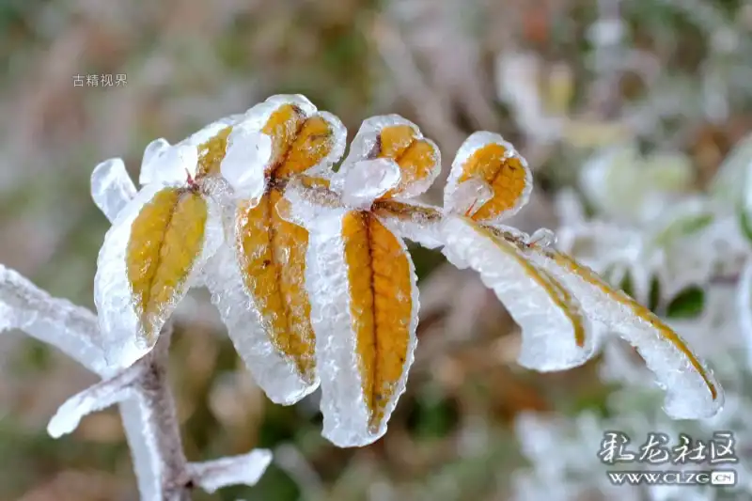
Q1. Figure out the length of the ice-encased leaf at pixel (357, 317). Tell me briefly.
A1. Tip to tip, the ice-encased leaf at pixel (357, 317) measures about 4.0 cm.

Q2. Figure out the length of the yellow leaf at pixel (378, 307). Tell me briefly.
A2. Tip to tip, the yellow leaf at pixel (378, 307) measures about 3.6 cm.

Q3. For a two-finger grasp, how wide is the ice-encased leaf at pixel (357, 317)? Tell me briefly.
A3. In reality, the ice-encased leaf at pixel (357, 317) is 1.8 cm wide.

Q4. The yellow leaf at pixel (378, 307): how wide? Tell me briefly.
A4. The real-world width of the yellow leaf at pixel (378, 307) is close to 1.0 cm.

